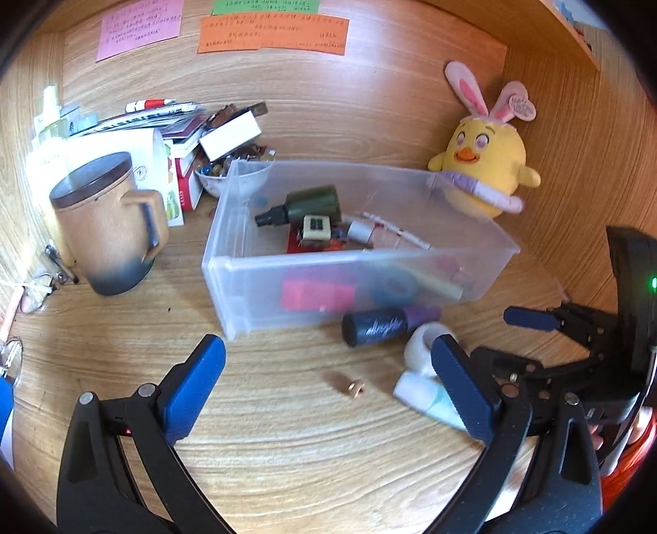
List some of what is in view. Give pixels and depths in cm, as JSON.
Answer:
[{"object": "tiny brass-coloured bead", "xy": [355, 387], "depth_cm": 15.8}, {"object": "wooden desk", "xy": [287, 452], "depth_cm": 12.2}]

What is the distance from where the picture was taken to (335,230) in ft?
0.850

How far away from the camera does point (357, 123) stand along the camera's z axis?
356 millimetres

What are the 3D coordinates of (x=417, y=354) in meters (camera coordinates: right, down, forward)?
(0.063, 0.063, 0.163)

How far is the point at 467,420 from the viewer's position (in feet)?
0.205

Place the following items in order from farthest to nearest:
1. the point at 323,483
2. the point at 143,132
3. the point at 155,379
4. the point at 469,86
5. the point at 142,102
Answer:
the point at 469,86 > the point at 142,102 > the point at 143,132 > the point at 155,379 > the point at 323,483

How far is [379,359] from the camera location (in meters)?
0.180

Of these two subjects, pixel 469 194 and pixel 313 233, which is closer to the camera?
pixel 313 233

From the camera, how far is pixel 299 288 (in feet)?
0.511

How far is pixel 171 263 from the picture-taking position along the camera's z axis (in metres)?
0.226

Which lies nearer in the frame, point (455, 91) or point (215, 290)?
point (215, 290)

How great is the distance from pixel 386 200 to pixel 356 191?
4.5cm

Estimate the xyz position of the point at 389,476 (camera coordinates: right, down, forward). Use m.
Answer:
(0.038, 0.131, 0.113)

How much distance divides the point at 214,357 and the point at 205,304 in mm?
119

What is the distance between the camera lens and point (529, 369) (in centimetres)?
10.8

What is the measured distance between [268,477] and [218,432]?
0.139ft

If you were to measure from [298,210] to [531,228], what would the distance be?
39.6cm

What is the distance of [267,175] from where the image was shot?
25.6 cm
